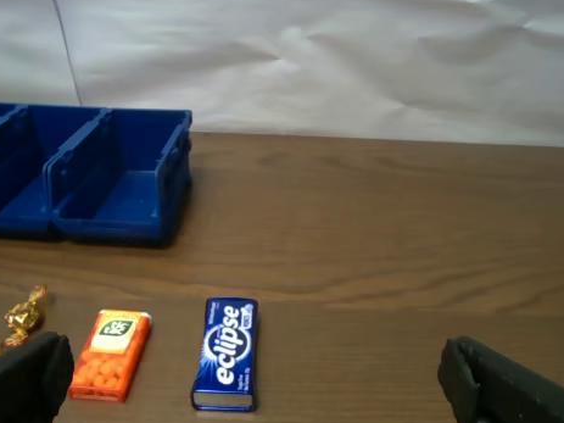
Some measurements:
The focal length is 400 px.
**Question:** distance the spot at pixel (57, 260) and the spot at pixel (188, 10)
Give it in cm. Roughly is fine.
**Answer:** 35 centimetres or so.

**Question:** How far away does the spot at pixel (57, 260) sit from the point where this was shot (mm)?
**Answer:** Roughly 351 millimetres.

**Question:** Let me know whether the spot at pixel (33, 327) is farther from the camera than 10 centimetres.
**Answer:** Yes.

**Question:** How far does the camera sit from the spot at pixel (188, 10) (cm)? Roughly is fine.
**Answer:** Estimated at 51 centimetres.

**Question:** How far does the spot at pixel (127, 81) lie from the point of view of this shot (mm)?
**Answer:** That's 554 millimetres.

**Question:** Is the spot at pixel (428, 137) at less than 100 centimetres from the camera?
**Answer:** Yes.

